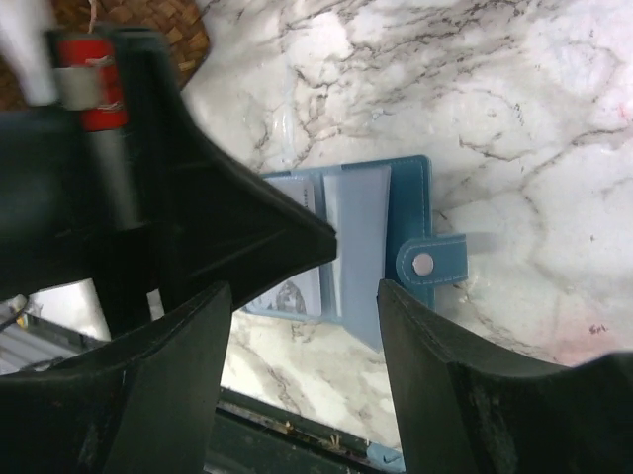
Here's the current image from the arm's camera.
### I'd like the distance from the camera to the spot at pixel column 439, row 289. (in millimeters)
220mm.

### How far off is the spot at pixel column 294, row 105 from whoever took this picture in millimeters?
247mm.

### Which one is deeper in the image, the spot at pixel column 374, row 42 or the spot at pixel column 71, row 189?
The spot at pixel column 374, row 42.

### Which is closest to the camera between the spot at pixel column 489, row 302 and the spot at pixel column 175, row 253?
The spot at pixel column 175, row 253.

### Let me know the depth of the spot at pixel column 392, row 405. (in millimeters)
251mm.

